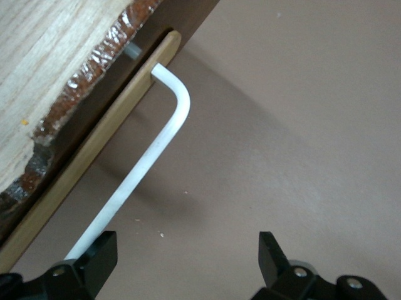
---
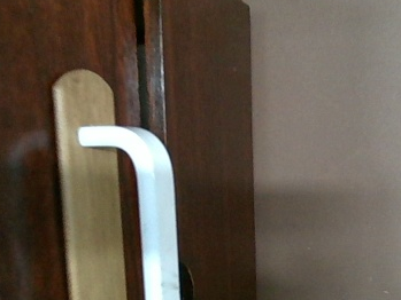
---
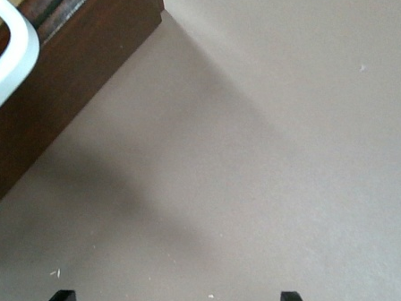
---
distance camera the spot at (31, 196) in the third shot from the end 10cm
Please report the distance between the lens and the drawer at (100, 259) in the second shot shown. 17cm
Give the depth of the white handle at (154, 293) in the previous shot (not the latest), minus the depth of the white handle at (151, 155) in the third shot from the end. 3cm
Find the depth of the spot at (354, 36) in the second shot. 27cm
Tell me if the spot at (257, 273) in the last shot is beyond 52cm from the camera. no
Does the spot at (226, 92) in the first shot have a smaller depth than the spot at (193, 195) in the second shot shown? no
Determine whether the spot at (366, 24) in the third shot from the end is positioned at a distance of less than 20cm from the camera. no
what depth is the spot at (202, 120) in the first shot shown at 28cm
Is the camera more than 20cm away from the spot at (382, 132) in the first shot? yes
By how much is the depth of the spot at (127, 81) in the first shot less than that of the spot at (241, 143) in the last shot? 19cm
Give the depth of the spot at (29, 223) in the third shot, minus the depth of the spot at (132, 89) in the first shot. 18cm
